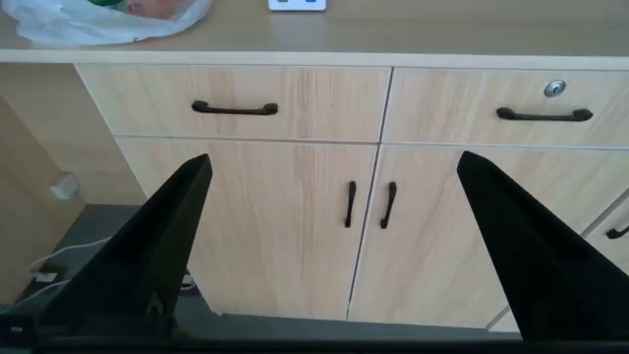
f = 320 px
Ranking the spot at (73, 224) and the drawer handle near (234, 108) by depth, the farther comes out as the spot at (73, 224).
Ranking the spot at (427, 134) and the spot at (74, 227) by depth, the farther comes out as the spot at (74, 227).
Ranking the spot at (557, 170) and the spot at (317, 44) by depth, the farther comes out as the spot at (557, 170).
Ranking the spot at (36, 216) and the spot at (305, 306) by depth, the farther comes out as the spot at (36, 216).
